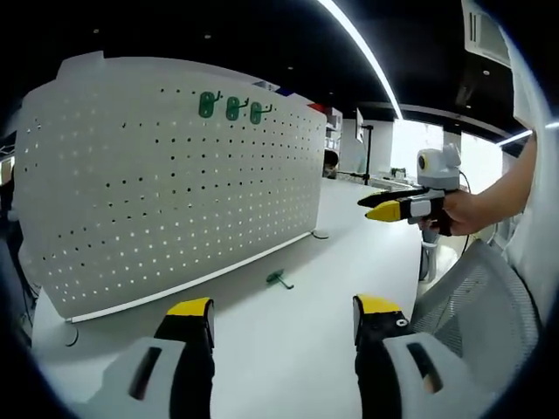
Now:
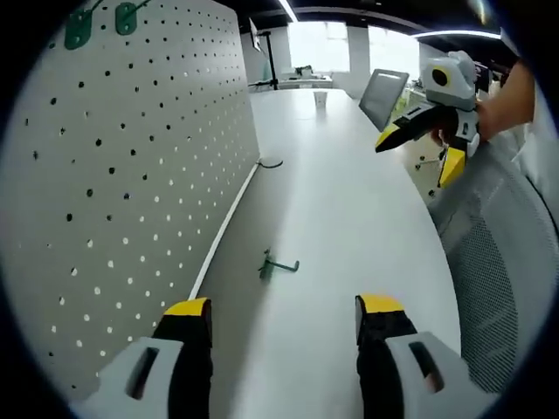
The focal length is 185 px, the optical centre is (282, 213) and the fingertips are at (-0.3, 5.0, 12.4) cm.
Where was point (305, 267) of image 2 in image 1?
[298, 290]
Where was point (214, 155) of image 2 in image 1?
[275, 210]
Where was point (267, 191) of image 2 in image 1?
[304, 249]
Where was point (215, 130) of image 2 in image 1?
[279, 197]
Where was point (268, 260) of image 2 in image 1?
[278, 276]
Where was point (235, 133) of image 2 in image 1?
[295, 205]
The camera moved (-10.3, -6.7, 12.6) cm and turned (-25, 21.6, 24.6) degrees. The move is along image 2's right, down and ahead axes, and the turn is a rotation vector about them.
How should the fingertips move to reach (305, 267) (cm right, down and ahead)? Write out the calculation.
Same point in image 1: (298, 290)
Lens distortion: small
With the camera's turn undone = (298, 290) rotated by (25, -21.6, -24.6) degrees = (242, 209)
Disparity in x = 242 - 305 = -63 px
Pixels from centre = 242 - 282 = -40 px
Depth = (focal length · move right - pixels from centre · move ahead) / disparity = (185 · (-10.3) - (-40) · 12.6) / (-63) = (-1905.5 - (-504)) / (-63) = -1401.5 / (-63) = 22.2 cm
Right of the camera ≈ 2.9 cm
Down from the camera ≈ 6.7 cm
Offset = (right, down, depth) - fingertips = (2.9, 6.7, 22.2) - (-0.3, 5.0, 12.4) = (3.2, 1.7, 9.8) cm
Between the fingers? no
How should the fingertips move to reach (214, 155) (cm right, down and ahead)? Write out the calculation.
Same point in image 1: (275, 210)
Lens distortion: too large to triangulate
Depth ≈ 24.1 cm
Right of the camera ≈ -9.6 cm
Down from the camera ≈ -8.1 cm
Offset = (right, down, depth) - fingertips = (-9.6, -8.1, 24.1) - (-0.3, 5.0, 12.4) = (-9.3, -13.1, 11.7) cm
Between the fingers? no
